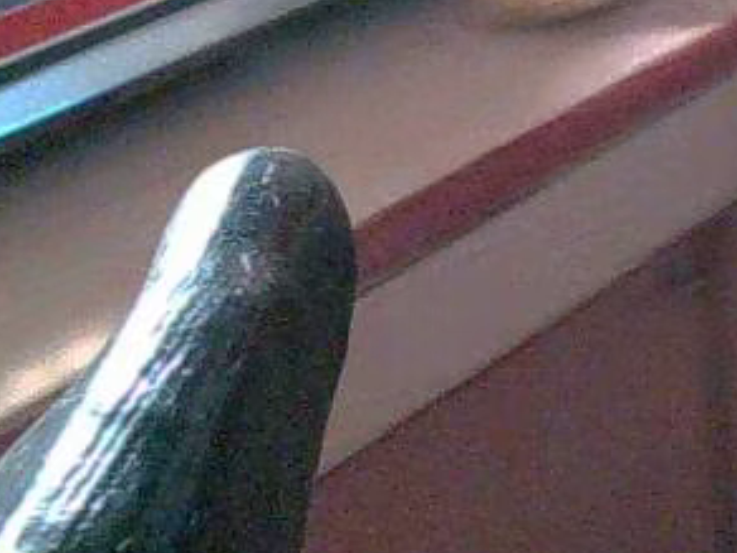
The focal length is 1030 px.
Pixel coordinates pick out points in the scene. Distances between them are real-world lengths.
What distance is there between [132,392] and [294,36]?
13.85 inches

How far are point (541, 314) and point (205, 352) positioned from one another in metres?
0.299

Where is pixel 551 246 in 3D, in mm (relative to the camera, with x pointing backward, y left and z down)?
(-345, -63, -10)

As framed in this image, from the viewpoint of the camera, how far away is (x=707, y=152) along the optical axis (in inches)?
14.30

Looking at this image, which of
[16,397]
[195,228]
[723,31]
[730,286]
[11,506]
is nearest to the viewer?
[11,506]

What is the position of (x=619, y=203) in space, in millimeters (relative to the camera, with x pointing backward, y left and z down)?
(-352, -89, -26)

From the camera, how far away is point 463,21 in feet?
1.275

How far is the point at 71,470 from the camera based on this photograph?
0.210ft

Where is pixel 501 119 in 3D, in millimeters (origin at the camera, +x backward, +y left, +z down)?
(-337, -44, -52)

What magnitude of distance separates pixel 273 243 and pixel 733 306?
1.580 feet

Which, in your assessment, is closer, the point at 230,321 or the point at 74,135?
the point at 230,321

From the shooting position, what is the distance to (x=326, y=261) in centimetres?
9.3

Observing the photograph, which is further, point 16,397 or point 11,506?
point 16,397

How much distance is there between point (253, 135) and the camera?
1.184 feet

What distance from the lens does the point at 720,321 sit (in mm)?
523

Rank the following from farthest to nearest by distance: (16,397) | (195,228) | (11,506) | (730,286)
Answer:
1. (730,286)
2. (16,397)
3. (195,228)
4. (11,506)

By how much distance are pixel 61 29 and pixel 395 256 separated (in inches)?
5.36

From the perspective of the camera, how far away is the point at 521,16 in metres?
0.373

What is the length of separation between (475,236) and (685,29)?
11.4 centimetres

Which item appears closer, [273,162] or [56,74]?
[273,162]

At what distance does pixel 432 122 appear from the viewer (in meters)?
0.344

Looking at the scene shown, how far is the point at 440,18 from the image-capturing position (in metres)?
0.392
